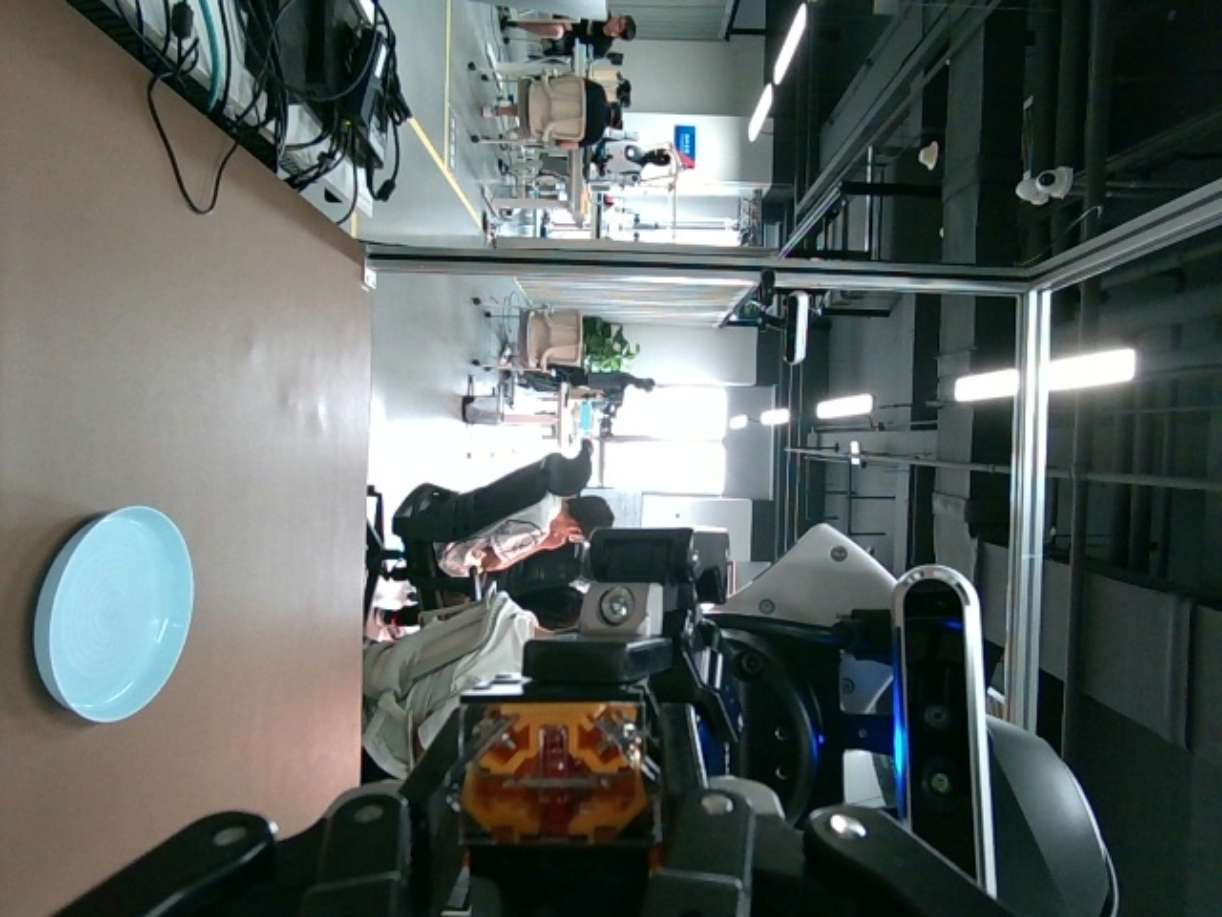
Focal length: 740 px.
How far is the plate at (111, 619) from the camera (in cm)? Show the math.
True span ≈ 17.6 cm
Edges: (80, 713), (148, 508)
Apparent span = √((148 - 80)² + (713 - 508)²) = 216 px
Depth = focal length · true span / apparent span = 740 · 17.6 / 216 = 60.3 cm
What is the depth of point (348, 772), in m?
1.255
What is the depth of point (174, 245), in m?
0.716
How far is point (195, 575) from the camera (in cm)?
77.0
